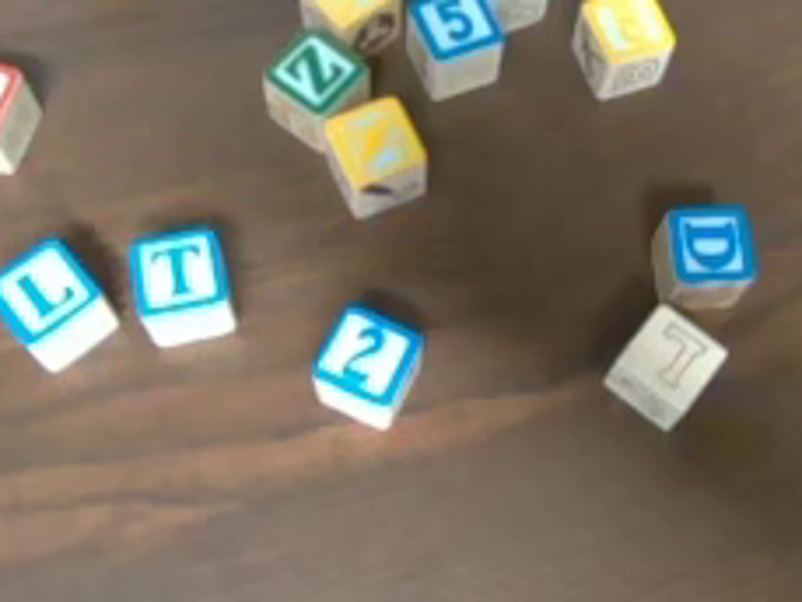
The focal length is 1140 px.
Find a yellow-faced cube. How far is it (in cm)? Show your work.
Pixel: (625, 36)
Edges: (580, 56), (670, 26)
Size in pixels = √((670 − 580)² + (56 − 26)²) = 95 px
True size ≈ 3.8 cm
Distance = focal length × true size / size in pixels = 1140 × 3.8 / 95 = 45.6 cm
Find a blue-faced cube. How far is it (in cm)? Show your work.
Pixel: (47, 299)
Edges: (19, 261), (86, 351)
Size in pixels = √((86 − 19)² + (351 − 261)²) = 112 px
True size ≈ 3.9 cm
Distance = focal length × true size / size in pixels = 1140 × 3.9 / 112 = 39.7 cm
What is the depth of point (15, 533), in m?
0.389
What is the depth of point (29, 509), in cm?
39.3
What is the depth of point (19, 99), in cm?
42.2
